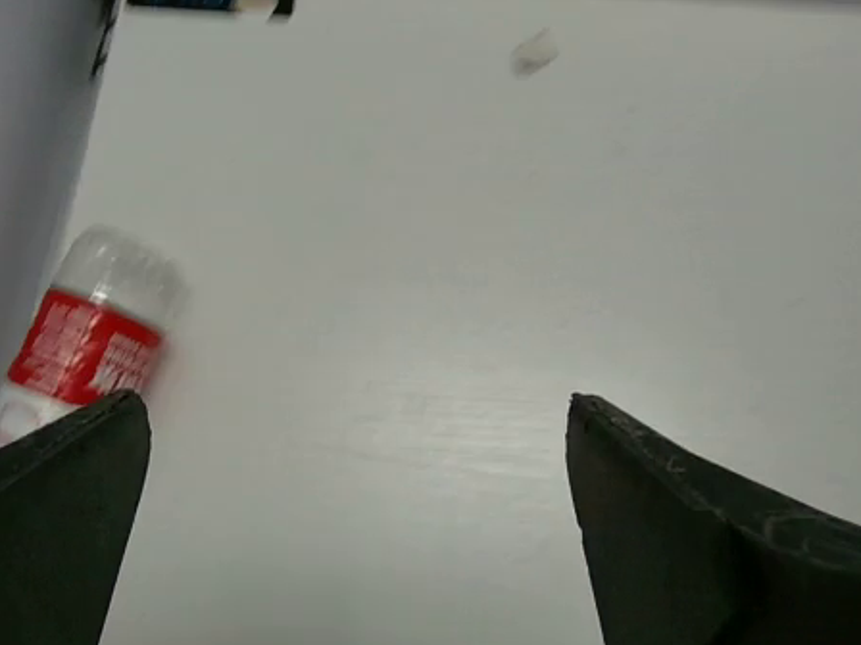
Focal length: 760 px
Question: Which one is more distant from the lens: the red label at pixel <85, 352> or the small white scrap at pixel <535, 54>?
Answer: small white scrap

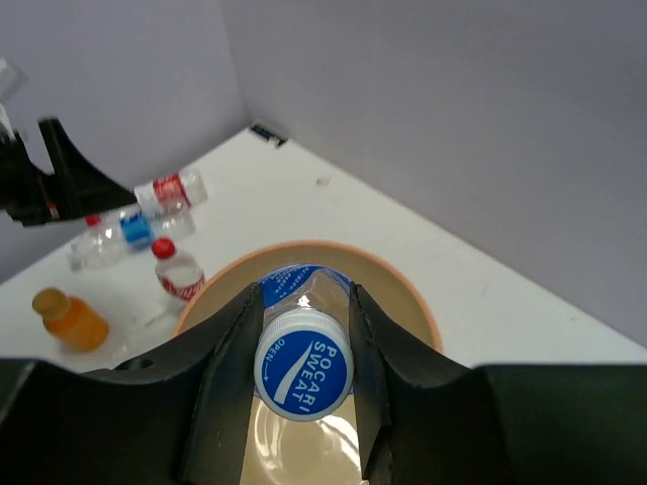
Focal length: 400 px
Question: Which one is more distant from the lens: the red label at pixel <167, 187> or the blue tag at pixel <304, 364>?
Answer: red label

